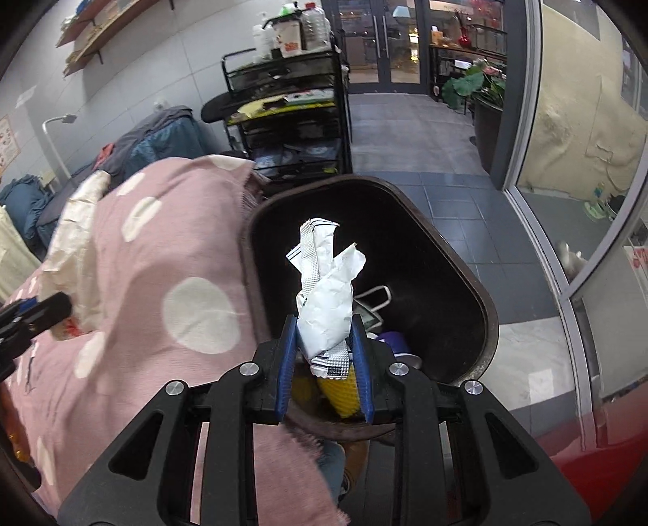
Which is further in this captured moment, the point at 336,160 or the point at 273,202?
the point at 336,160

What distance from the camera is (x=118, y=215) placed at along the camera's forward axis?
11.07 inches

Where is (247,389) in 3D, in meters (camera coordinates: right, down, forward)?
(-0.025, 0.041, 0.069)

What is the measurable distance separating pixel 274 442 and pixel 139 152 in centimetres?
106.2

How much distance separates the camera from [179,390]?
61 mm

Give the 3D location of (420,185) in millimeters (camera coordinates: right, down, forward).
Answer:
(576, -457, 1363)

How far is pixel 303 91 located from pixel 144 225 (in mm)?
585

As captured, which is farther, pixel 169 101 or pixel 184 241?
pixel 169 101

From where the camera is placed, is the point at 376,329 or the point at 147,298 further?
the point at 376,329

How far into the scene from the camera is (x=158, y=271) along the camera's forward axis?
0.188 m

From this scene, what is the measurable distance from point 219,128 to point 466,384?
1501mm

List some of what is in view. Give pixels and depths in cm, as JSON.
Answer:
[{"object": "crumpled white wrapper", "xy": [326, 291], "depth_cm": 11.8}, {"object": "white-handled bag", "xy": [373, 299], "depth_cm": 45.7}, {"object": "dark bin", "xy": [465, 283], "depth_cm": 21.5}]

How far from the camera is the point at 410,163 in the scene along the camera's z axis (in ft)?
5.844

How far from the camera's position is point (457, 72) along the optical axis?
239.1cm

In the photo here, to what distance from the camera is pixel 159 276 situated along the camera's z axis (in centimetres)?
18.4

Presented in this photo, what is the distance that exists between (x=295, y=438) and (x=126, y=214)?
356 mm

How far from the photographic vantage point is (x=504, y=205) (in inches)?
45.38

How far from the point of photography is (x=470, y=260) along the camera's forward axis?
0.969 metres
